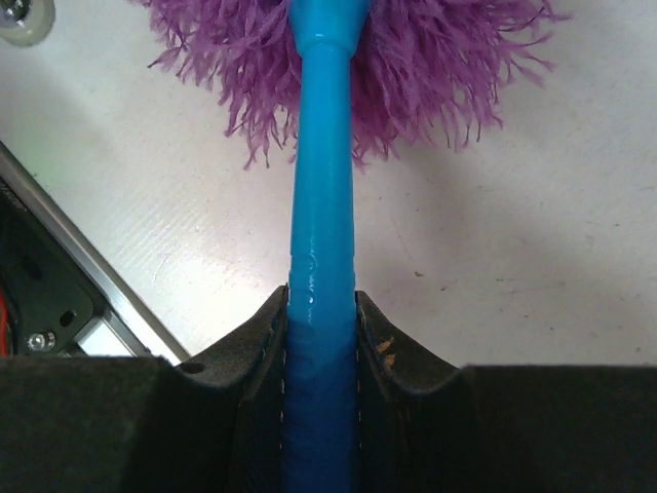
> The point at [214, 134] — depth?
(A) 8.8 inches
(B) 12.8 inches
(A)
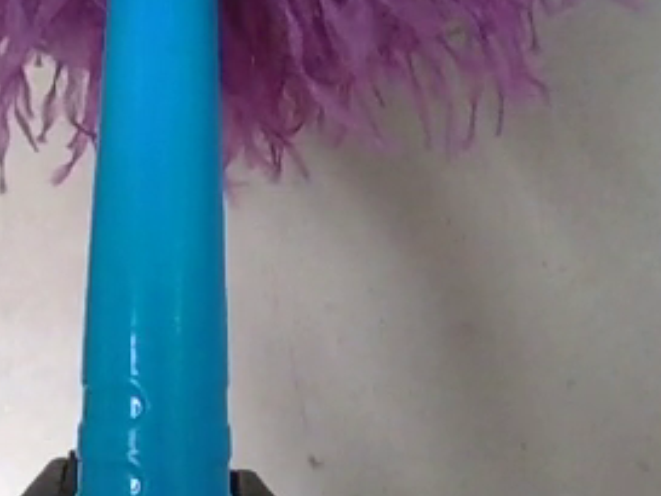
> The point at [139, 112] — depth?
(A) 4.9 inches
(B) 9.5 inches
(A)
